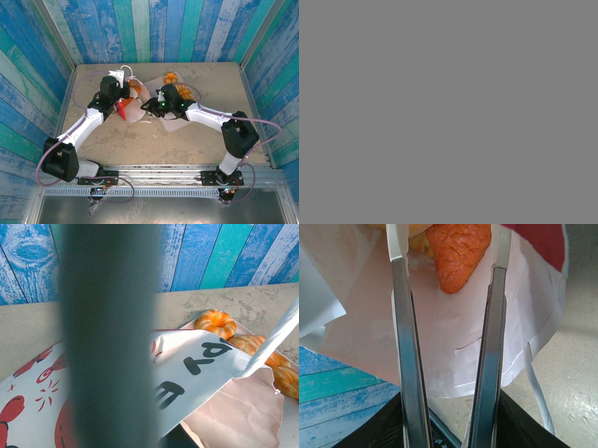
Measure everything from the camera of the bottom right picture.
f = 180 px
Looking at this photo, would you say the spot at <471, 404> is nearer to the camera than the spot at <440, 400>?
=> Yep.
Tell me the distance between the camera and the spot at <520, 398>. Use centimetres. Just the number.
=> 23.4
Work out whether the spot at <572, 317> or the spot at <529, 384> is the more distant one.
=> spot at <529, 384>
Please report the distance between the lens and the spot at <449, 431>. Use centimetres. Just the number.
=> 40.9
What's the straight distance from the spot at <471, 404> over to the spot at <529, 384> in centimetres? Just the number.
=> 13.5
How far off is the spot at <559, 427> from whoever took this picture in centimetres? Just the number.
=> 19.6
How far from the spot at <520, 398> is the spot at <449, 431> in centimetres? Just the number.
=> 23.8
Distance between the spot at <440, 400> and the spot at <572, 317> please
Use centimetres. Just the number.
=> 33.2
